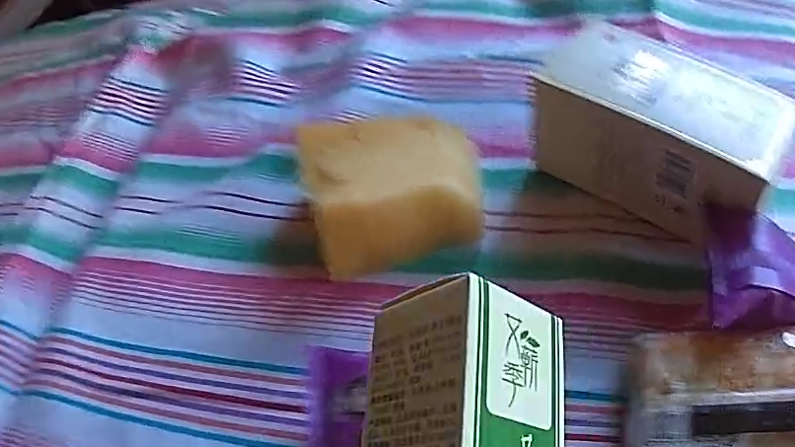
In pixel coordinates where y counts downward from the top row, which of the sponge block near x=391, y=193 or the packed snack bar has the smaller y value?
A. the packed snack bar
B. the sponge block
B
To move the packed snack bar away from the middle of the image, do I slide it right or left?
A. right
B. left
A
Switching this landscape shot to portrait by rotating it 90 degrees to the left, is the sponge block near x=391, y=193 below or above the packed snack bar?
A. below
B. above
A
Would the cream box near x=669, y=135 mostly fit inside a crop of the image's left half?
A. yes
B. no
B
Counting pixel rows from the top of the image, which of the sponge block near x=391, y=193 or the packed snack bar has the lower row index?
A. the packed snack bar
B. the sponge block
B
